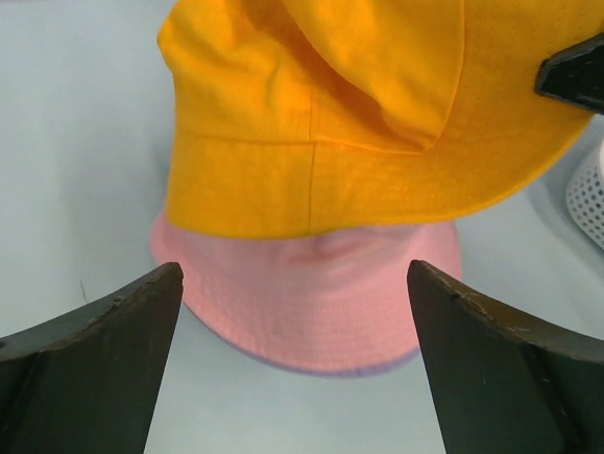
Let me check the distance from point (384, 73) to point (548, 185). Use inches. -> 20 in
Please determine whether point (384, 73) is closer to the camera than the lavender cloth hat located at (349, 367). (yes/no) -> yes
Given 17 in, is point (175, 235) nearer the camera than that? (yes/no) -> yes
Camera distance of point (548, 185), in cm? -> 57 cm
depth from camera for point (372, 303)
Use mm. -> 260 mm
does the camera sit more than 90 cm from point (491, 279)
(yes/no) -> no
